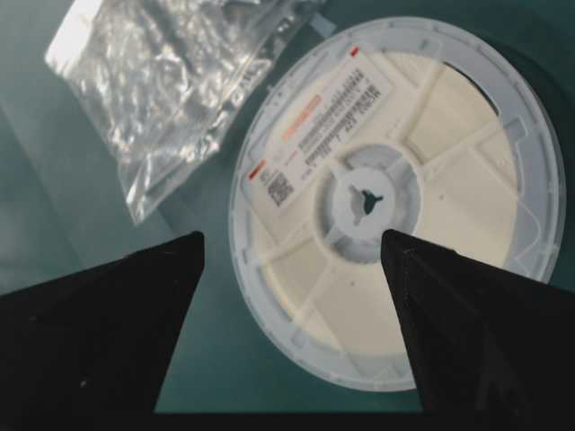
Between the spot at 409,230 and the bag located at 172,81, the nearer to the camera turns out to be the spot at 409,230.
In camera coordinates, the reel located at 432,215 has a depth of 26 centimetres.
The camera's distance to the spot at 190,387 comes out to 36 centimetres.
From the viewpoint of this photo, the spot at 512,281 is 10 centimetres away.
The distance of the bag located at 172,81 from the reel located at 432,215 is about 21 centimetres.
